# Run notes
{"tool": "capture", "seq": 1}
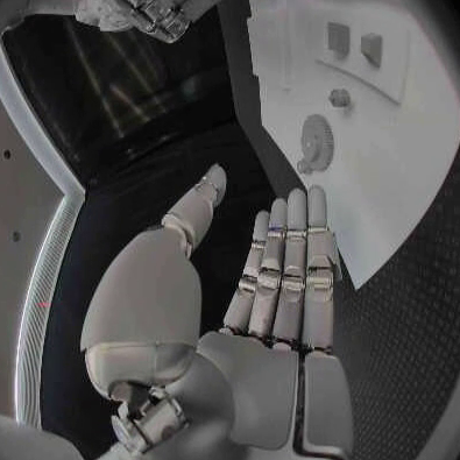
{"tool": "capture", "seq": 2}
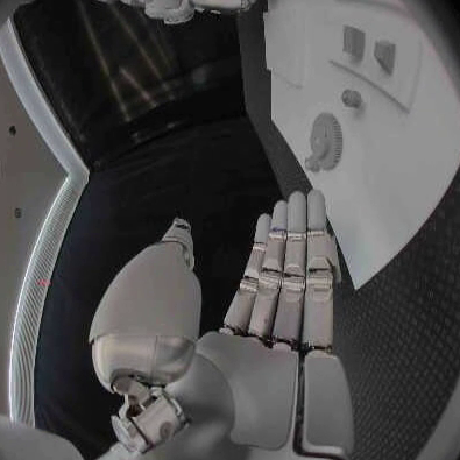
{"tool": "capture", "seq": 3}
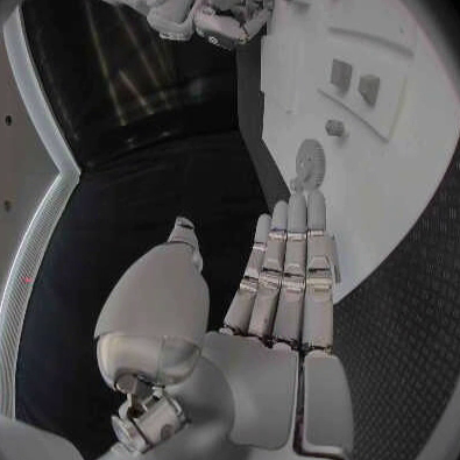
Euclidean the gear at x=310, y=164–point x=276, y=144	13 centimetres.
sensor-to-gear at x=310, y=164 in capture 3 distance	20 centimetres.
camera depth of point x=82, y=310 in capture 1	60 centimetres.
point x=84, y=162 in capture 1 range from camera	123 centimetres.
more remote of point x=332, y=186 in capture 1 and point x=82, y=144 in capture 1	Point x=82, y=144 in capture 1.
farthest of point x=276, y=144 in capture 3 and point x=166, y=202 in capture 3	Point x=166, y=202 in capture 3.
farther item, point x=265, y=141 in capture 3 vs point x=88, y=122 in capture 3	Point x=88, y=122 in capture 3.
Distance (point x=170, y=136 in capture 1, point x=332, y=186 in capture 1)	153 centimetres.
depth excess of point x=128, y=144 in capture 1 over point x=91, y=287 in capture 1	64 centimetres.
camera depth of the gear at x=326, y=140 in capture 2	17 centimetres.
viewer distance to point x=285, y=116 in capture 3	25 centimetres.
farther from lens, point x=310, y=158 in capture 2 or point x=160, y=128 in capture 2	Point x=160, y=128 in capture 2.
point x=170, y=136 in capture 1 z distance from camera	137 centimetres.
